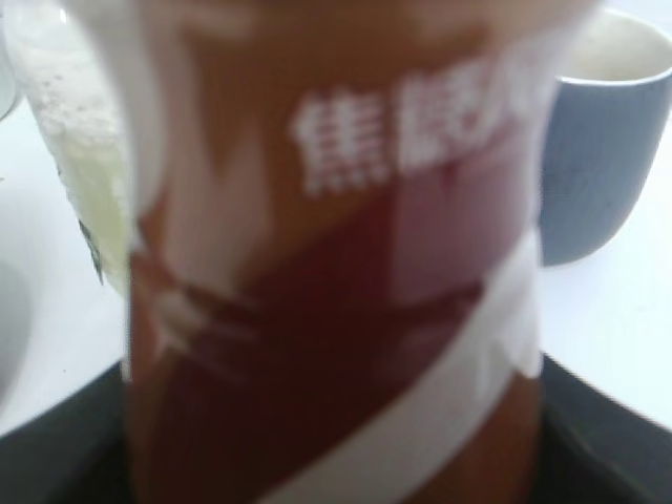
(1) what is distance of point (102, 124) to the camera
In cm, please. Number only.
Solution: 13.4
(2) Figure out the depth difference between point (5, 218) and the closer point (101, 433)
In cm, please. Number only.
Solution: 15.4
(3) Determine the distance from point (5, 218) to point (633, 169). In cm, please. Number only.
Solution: 25.1
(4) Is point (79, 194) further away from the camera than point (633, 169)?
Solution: no
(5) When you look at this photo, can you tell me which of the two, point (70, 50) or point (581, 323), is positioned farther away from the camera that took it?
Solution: point (581, 323)
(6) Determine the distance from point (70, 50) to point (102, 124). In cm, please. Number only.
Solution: 1.9
